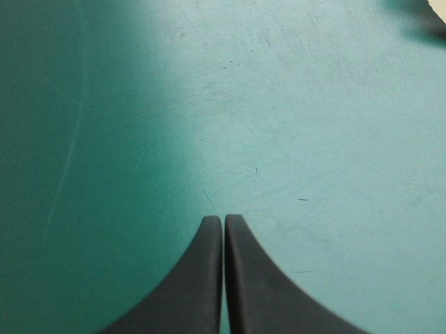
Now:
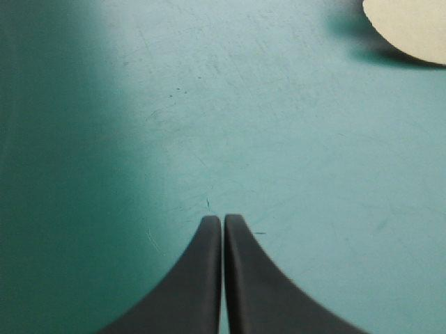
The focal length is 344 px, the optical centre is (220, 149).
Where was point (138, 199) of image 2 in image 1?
[194, 161]
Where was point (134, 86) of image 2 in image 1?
[190, 57]
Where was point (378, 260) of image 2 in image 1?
[410, 231]
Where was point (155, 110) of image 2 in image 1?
[209, 81]
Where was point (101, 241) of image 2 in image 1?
[164, 195]
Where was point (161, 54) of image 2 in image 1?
[216, 26]
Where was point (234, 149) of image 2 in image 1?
[282, 122]
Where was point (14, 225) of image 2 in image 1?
[92, 175]
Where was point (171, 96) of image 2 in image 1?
[224, 68]
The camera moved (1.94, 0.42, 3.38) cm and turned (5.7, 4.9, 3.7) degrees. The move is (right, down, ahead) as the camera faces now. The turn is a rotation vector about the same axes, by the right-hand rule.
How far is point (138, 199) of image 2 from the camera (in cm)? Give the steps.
Match in image 1: (194, 161)
Lens distortion: small
With the camera's turn undone = (194, 161) rotated by (-5.7, -4.9, -3.7) degrees = (166, 198)
Disparity in x = 166 − 138 = 28 px
Pixels from centre = 166 − 220 = -54 px
Depth = (focal length × move right − pixels from centre × move ahead) ÷ disparity = (344 × 1.94 − (-54) × 3.38) ÷ 28 = (667.36 − (-182.52)) ÷ 28 = 849.88 ÷ 28 = 30.4 cm
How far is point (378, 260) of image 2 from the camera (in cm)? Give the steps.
Match in image 1: (410, 231)
Lens distortion: small
With the camera's turn undone = (410, 231) rotated by (-5.7, -4.9, -3.7) degrees = (383, 252)
Disparity in y = 252 − 260 = -8 px, too small to triangulate
Depth ≈ 26.6 cm
